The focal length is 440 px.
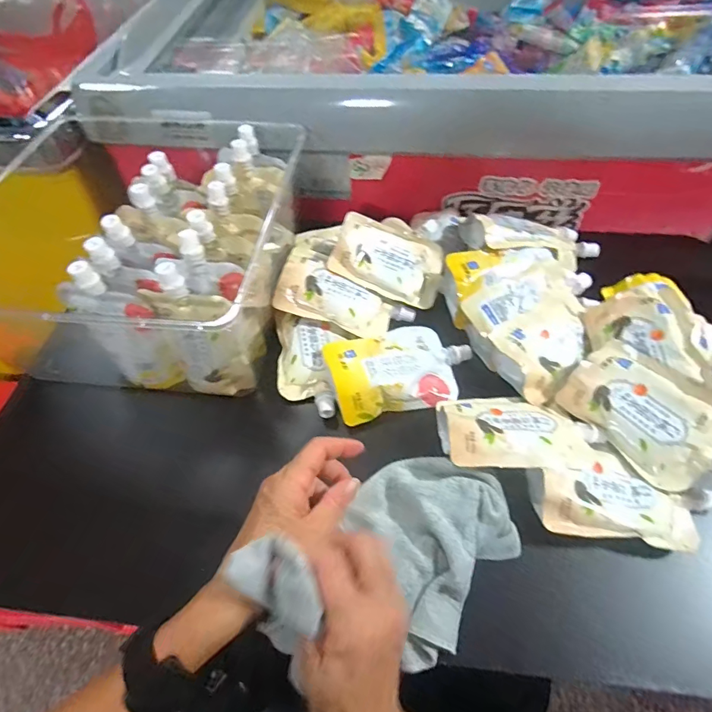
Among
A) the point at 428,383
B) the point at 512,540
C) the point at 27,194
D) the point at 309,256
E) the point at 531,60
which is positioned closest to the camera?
the point at 512,540

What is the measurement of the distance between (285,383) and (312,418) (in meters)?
0.045

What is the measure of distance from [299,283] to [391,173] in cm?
20.1

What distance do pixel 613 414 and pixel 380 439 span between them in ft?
0.701

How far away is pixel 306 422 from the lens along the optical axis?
45.5cm

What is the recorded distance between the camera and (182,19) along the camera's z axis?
0.664 meters

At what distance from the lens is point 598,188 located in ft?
1.761

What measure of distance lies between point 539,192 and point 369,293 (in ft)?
0.860

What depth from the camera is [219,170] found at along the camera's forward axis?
0.437m

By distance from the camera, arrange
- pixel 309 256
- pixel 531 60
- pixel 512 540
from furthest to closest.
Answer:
pixel 531 60, pixel 309 256, pixel 512 540

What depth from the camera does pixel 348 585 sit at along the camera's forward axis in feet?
0.861

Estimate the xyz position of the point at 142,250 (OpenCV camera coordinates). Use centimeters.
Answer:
(-20.8, -10.3, 42.9)

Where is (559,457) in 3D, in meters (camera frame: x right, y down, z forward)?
(0.173, 0.086, 0.374)

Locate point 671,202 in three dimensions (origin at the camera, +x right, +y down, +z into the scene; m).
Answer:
(0.389, -0.188, 0.542)

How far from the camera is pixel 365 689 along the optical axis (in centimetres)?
25.3

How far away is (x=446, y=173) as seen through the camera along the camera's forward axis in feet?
1.782

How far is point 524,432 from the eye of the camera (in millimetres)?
383

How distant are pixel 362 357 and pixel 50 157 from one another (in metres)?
0.451

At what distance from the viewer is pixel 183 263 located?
39.6 centimetres

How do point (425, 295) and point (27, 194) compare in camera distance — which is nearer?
point (425, 295)

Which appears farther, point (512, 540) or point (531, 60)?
point (531, 60)

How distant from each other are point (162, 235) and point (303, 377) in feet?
0.675

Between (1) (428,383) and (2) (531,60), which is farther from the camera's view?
(2) (531,60)
